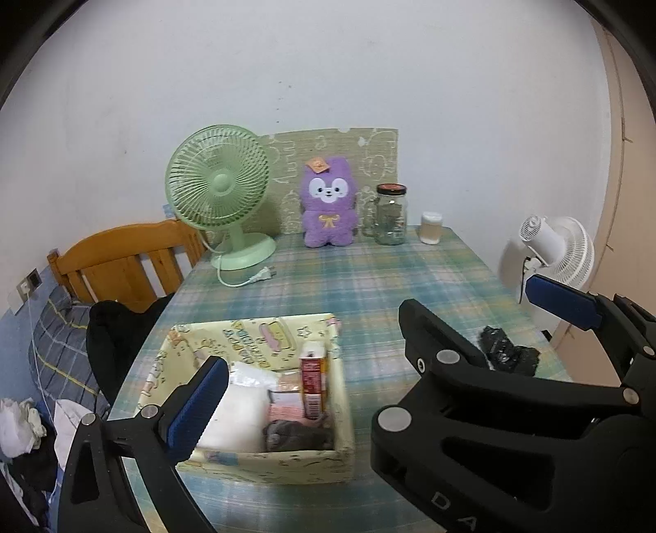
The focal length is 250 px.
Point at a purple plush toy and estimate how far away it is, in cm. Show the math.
Location: (326, 195)
Edge pixels: (302, 203), (354, 200)
Size in the image = sqrt((354 - 302)^2 + (203 - 200)^2) = 52 px
True size: about 12.6 cm
Distance = focal length * true size / size in the image = 250 * 12.6 / 52 = 60.6 cm
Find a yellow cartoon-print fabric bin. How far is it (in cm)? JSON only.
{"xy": [267, 343], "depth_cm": 27.6}
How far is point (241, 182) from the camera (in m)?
0.44
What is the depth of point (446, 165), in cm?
60.1
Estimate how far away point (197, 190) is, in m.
0.41
